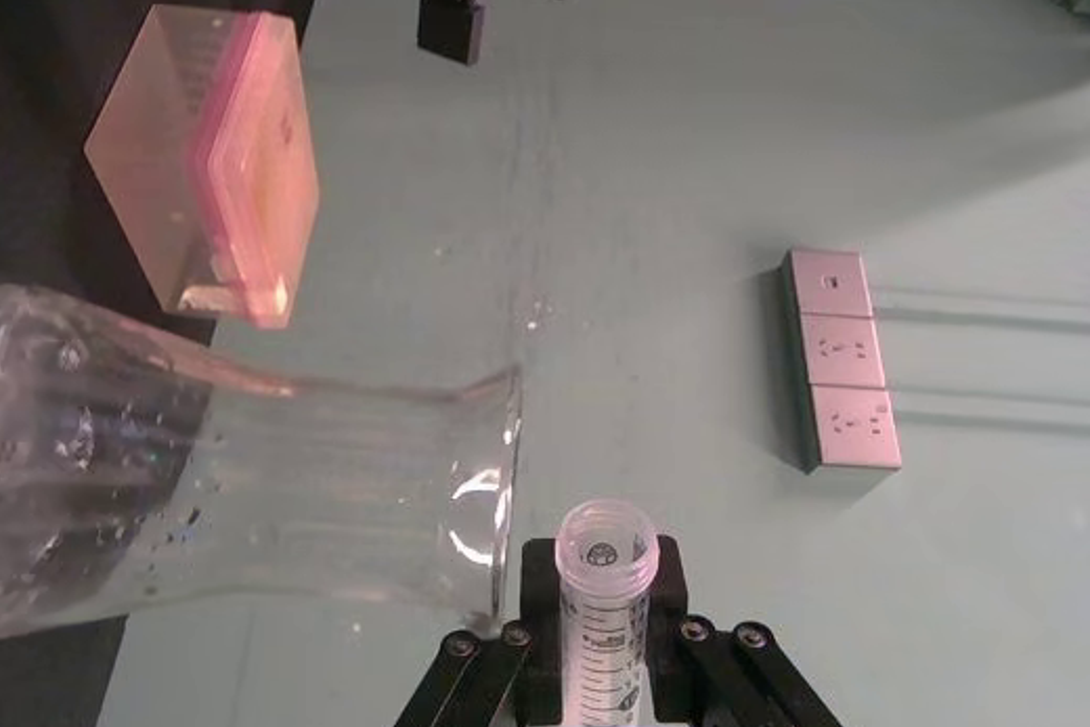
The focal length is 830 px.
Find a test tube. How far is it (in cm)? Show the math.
Location: (604, 539)
Opposite edges: (560, 615), (646, 612)
Apparent span = sqrt((646 - 560)**2 + (615 - 612)**2) = 86 px
True span ~ 1.5 cm
Depth = focal length * true span / apparent span = 830 * 1.5 / 86 = 14.5 cm
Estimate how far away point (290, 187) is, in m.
0.359
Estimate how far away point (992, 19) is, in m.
1.242
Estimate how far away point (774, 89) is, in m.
1.098
